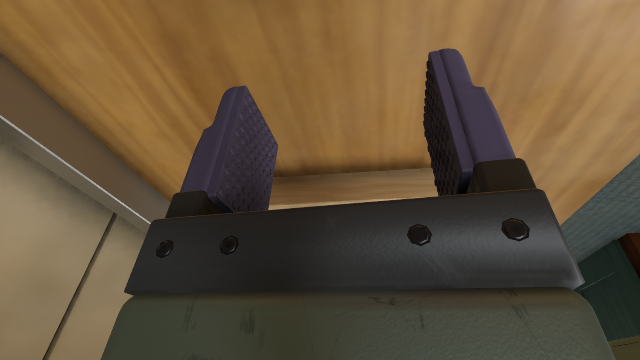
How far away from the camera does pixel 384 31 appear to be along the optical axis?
0.773 feet

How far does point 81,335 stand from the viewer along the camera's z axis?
0.376 m

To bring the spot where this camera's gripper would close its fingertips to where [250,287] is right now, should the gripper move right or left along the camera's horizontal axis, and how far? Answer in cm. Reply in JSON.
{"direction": "left", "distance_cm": 2.3}

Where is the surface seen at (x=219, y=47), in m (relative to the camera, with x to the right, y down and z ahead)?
(-0.085, -0.112, 0.253)

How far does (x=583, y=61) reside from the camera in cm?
24.9

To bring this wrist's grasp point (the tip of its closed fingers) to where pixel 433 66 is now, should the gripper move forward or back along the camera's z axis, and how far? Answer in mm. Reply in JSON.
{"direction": "back", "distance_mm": 28}

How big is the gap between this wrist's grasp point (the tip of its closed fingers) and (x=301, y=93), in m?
0.173

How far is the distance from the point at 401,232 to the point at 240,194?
0.062 m

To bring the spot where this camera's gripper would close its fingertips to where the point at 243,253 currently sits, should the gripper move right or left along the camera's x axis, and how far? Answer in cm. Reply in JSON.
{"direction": "left", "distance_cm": 2.6}

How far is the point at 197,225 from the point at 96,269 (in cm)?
43.5

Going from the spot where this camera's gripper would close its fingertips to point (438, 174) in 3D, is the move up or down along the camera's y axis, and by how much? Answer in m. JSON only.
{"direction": "down", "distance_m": 0.029}

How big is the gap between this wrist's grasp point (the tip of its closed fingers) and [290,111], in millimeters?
190

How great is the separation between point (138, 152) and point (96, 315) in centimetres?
22.6

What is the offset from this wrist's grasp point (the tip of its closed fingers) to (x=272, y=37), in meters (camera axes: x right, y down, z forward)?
(-0.047, -0.085, 0.117)

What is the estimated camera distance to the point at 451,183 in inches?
3.35

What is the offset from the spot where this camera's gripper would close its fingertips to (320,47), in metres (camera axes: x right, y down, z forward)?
(-0.008, -0.079, 0.122)

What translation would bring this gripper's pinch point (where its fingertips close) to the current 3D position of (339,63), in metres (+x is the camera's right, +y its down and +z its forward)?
(0.008, -0.070, 0.134)

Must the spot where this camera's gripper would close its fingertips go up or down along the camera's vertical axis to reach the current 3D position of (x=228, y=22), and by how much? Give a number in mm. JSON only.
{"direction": "up", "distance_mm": 92}

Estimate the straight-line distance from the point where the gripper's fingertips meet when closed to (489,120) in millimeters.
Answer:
61

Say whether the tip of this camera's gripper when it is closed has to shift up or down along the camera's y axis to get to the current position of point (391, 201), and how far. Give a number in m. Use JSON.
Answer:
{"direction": "down", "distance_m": 0.036}
